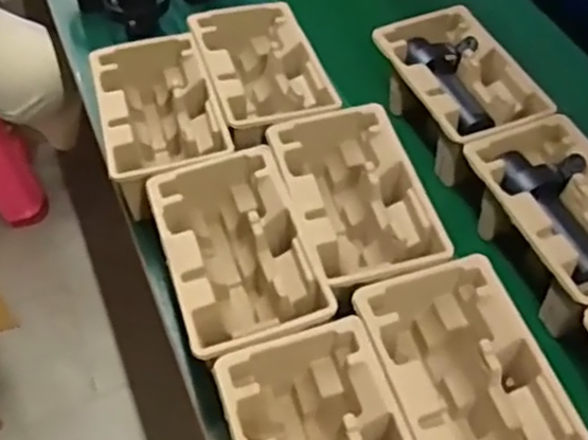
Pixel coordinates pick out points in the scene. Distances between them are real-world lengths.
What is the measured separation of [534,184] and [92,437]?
1.081 meters

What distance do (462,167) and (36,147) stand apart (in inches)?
52.74

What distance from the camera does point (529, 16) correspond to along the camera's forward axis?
1.220 m

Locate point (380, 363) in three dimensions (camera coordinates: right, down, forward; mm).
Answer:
(78, 129, 656)

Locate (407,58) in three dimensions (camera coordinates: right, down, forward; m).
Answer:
(0.153, -0.219, 0.935)

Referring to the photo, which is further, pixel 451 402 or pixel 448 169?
pixel 448 169

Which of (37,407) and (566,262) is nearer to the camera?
(566,262)

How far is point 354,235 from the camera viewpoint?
0.844 metres

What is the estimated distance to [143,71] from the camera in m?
0.917

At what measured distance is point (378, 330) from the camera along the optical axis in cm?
67.7

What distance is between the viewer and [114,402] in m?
1.512

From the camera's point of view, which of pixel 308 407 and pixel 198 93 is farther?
pixel 198 93

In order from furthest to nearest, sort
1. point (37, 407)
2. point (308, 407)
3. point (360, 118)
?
point (37, 407) > point (360, 118) > point (308, 407)

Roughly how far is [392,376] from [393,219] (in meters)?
0.196

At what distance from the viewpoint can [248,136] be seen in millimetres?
829

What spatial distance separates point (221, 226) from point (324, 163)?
0.500ft

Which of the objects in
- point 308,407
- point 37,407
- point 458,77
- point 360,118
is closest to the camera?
point 308,407

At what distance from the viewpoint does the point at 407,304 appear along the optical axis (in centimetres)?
73.0

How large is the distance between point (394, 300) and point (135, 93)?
45.7cm

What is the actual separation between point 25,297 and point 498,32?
119.9cm

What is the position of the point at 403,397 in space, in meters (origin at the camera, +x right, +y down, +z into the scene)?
(0.096, 0.155, 0.641)

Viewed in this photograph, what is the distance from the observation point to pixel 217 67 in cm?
87.3

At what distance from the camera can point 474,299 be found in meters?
0.719
